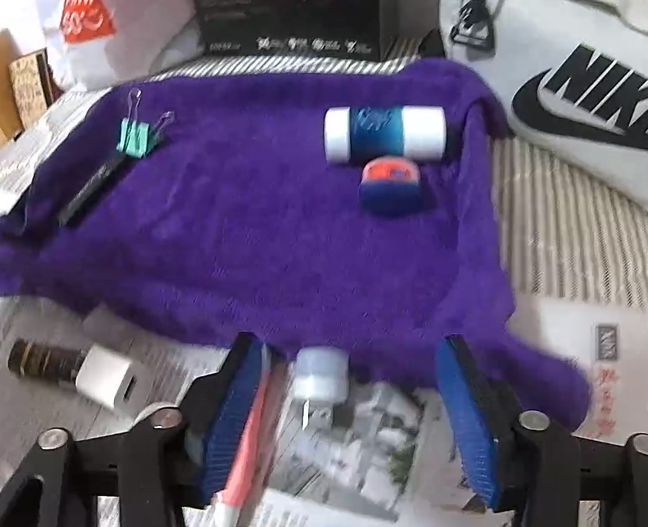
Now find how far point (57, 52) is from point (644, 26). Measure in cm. 59.2 centimeters
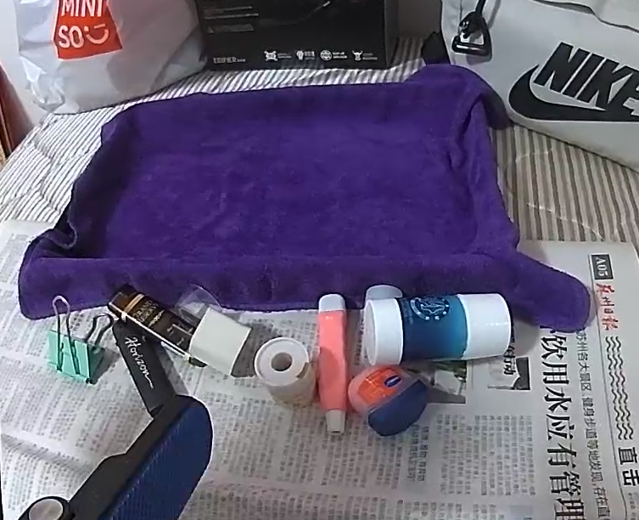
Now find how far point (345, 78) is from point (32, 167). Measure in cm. 36.0 centimeters
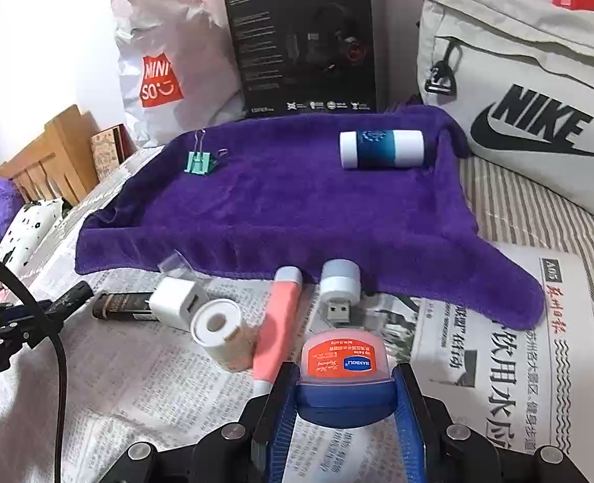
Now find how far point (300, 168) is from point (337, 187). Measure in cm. 5.7 centimeters
